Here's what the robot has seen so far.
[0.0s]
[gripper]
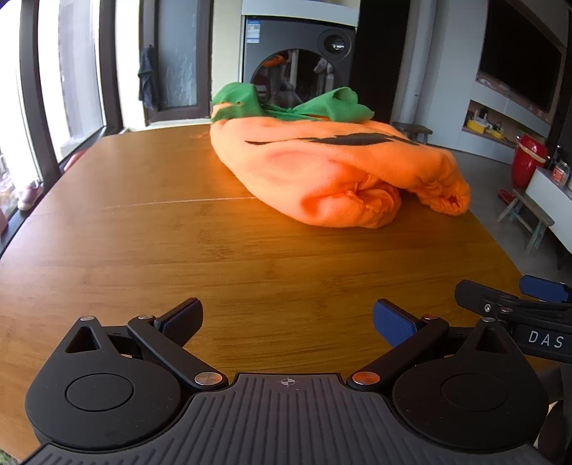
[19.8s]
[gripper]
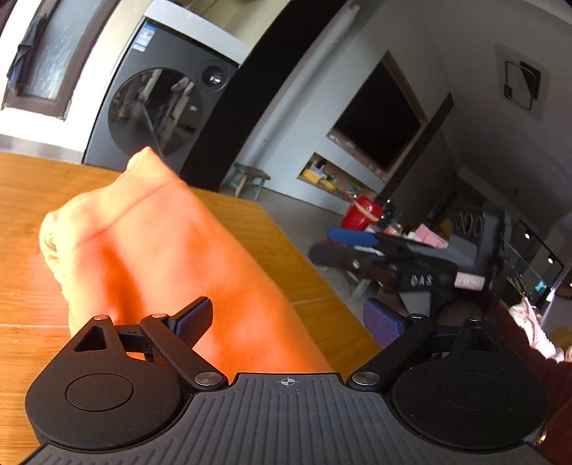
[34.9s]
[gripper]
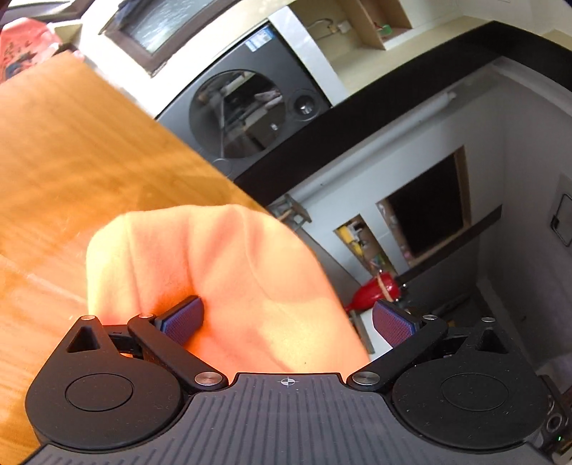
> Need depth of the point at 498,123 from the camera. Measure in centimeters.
about 226.0 cm
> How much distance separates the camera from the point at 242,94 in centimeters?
about 126.8 cm
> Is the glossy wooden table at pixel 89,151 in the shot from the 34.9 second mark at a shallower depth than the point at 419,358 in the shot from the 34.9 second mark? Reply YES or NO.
NO
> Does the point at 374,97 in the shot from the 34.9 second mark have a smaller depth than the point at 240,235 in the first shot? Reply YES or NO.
NO
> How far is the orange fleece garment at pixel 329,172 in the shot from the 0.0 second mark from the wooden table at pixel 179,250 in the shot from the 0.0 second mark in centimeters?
about 14.2 cm
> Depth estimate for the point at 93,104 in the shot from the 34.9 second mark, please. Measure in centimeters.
about 20.1 cm
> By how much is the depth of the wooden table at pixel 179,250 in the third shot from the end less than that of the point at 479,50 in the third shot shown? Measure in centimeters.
98.6 cm
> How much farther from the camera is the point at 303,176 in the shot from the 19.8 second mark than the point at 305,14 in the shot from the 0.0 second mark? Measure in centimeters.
199.3 cm
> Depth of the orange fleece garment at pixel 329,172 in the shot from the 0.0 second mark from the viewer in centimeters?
about 22.3 cm
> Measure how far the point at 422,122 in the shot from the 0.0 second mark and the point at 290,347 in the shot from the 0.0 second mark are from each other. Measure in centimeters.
about 252.4 cm
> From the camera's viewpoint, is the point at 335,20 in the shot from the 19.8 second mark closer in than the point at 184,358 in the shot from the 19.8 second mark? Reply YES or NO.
NO
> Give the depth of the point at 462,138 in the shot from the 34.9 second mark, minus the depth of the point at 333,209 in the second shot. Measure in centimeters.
-143.9 cm
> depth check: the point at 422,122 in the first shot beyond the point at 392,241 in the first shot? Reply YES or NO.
YES
